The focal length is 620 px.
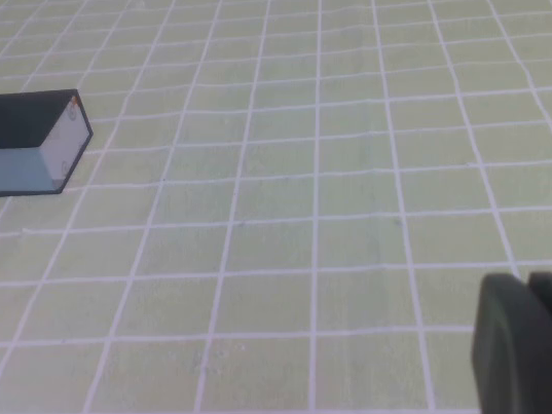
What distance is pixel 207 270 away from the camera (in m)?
0.324

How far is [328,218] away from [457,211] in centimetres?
6.9

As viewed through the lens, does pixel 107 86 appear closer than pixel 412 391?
No

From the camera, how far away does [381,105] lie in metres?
0.417

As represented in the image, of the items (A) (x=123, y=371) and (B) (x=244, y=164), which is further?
(B) (x=244, y=164)

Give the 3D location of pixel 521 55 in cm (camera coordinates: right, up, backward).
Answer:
(17.3, 10.7, -44.0)

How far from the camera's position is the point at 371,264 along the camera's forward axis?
0.312 m

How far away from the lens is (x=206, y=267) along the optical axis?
326 millimetres

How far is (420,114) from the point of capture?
0.403m

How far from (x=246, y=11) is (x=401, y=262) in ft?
1.092

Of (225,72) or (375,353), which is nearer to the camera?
(375,353)

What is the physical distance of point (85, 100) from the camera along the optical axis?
0.474 metres

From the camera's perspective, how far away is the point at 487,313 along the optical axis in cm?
11.0

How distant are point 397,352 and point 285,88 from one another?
0.777ft

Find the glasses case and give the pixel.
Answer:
(25, 144)

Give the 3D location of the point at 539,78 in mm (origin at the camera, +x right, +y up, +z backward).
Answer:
(176, 86, -416)

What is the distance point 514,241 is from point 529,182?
1.92 inches

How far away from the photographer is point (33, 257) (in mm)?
350
